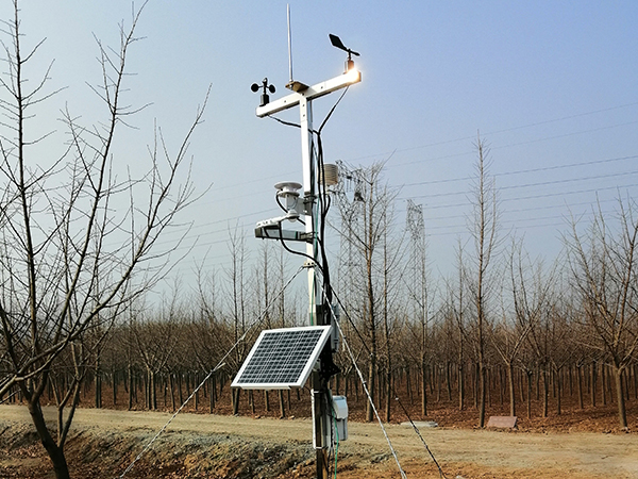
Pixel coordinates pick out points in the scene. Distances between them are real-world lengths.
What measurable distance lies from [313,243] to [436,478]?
210 inches

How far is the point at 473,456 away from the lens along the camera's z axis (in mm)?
9820

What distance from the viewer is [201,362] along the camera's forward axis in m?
21.2

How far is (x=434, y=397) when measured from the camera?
23562 millimetres

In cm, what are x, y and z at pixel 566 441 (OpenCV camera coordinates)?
(489, 399, 1106)

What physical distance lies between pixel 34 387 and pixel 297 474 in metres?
5.72

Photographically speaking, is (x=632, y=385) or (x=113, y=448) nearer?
(x=113, y=448)

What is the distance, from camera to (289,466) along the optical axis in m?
10.5

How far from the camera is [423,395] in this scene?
55.5ft

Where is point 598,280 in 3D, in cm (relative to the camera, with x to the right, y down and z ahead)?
(769, 113, 1541)

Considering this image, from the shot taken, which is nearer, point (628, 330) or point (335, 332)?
point (335, 332)

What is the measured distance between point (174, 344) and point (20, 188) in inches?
796

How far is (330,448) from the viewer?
4.38m

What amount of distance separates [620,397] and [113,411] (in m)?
17.0

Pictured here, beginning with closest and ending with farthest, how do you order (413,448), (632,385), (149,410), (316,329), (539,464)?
(316,329)
(539,464)
(413,448)
(149,410)
(632,385)

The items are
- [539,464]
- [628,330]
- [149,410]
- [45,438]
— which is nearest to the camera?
[45,438]

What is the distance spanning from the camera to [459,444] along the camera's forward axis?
11305mm

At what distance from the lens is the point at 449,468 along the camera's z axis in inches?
347

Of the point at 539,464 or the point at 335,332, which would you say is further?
the point at 539,464

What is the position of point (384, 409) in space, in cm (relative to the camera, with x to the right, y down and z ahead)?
(213, 552, 1819)

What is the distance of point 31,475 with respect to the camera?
11203 millimetres

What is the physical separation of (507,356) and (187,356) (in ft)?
47.9

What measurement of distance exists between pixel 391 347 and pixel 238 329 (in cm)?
538
